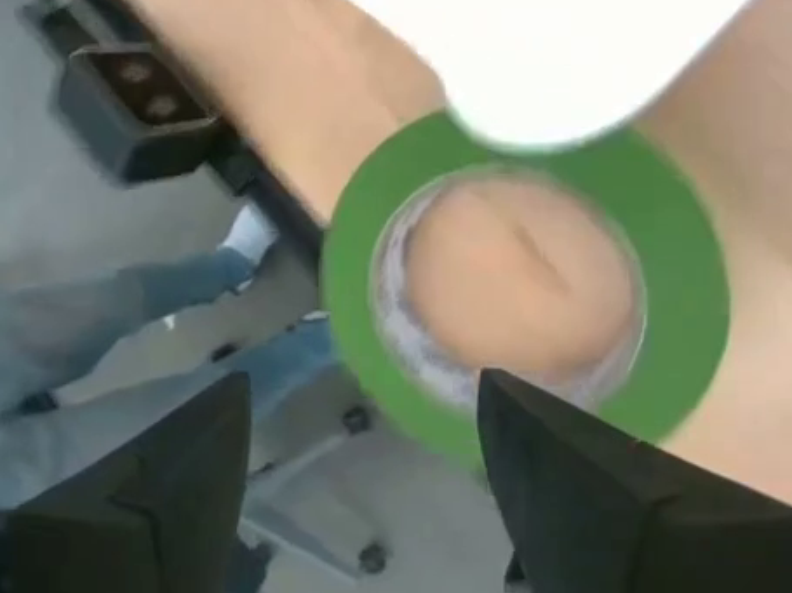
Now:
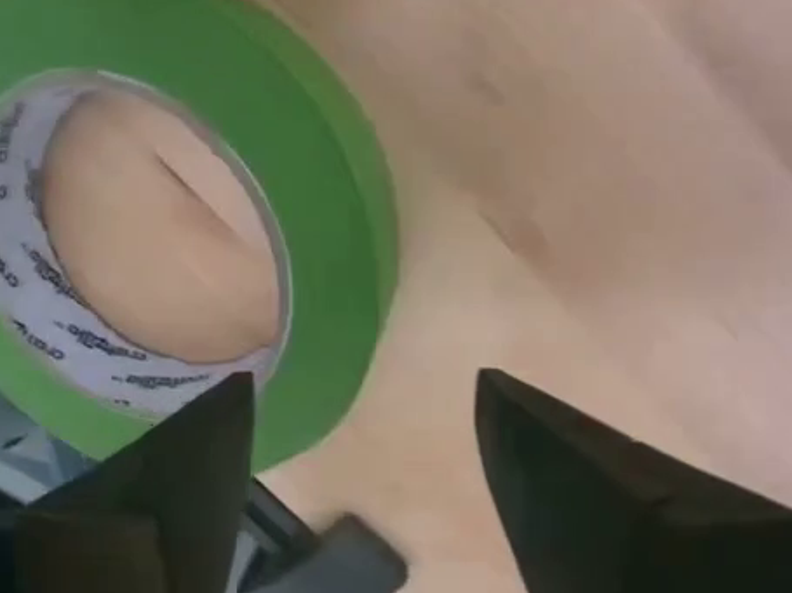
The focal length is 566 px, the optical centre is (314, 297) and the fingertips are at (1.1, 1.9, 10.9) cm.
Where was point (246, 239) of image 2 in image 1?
[578, 290]
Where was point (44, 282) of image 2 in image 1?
[401, 311]
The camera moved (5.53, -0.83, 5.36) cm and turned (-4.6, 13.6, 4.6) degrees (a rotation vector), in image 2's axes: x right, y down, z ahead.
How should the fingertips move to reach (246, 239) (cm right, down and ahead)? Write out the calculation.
Match in image 1: (578, 290)
Lens distortion: small
Corrected for the turn = (578, 290) rotated by (4.6, -13.6, -4.6) degrees = (426, 232)
Shift in x = 426 - 246 = 180 px
Pixels from centre = 426 - 314 = 112 px
Depth = (focal length * move right - pixels from centre * move ahead) / shift = (566 * 5.53 - 112 * 5.36) / 180 = (3129.98 - 600.32) / 180 = 2529.66 / 180 = 14.1 cm
Right of the camera = (x - centre x) * depth / focal length = (246 - 314) * 14.1 / 566 = -1.7 cm
Down from the camera = (y - centre y) * depth / focal length = (239 - 297) * 14.1 / 566 = -1.4 cm
From the fingertips = (right, down, depth) - fingertips = (-1.7, -1.4, 14.1) - (1.1, 1.9, 10.9) = (-2.8, -3.3, 3.2) cm
If I closed now, would that point be between the fingertips? no
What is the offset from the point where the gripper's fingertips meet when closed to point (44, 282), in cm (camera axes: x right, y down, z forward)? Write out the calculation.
Match in image 1: (401, 311)
Lens distortion: small
Corrected for the turn = (401, 311) rotated by (4.6, -13.6, -4.6) degrees = (265, 264)
Shift in x = 265 - 44 = 221 px
Pixels from centre = 265 - 314 = -49 px
Depth = (focal length * move right - pixels from centre * move ahead) / shift = (566 * 5.53 - (-49) * 5.36) / 221 = (3129.98 - (-262.64)) / 221 = 3392.62 / 221 = 15.4 cm
Right of the camera = (x - centre x) * depth / focal length = (44 - 314) * 15.4 / 566 = -7.3 cm
Down from the camera = (y - centre y) * depth / focal length = (282 - 297) * 15.4 / 566 = -0.4 cm
From the fingertips = (right, down, depth) - fingertips = (-7.3, -0.4, 15.4) - (1.1, 1.9, 10.9) = (-8.4, -2.3, 4.5) cm
If I closed now, would that point be between the fingertips? no
